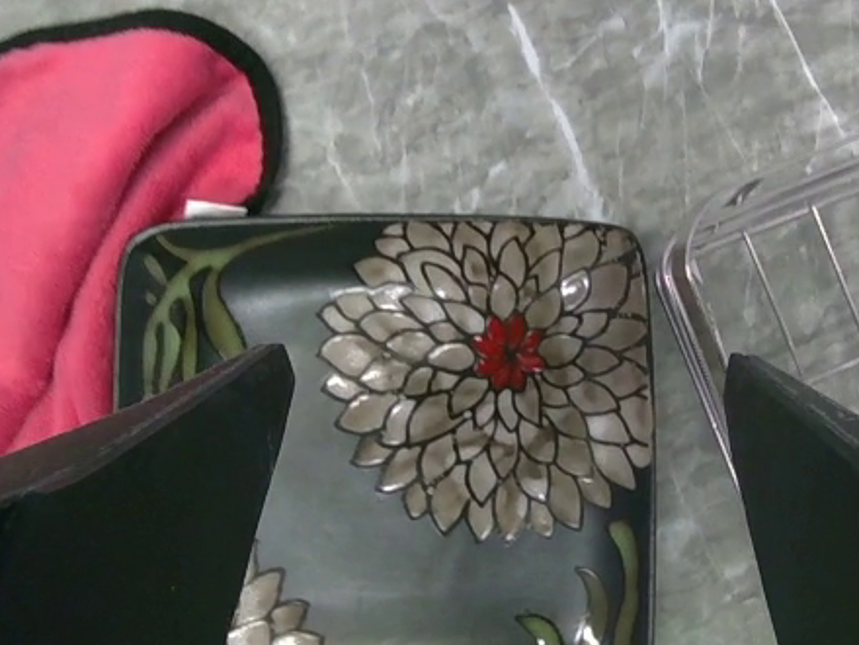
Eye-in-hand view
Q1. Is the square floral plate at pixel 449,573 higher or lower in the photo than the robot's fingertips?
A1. Lower.

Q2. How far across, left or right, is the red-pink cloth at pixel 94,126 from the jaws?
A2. Left by 15.1 cm.

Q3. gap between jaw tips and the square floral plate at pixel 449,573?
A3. Approximately 17.6 cm.

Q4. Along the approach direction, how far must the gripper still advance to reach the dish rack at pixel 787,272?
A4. Approximately 12.9 cm.

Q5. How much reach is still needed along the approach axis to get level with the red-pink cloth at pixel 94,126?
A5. Approximately 12.7 cm.

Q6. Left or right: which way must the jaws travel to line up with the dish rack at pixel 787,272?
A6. Right.

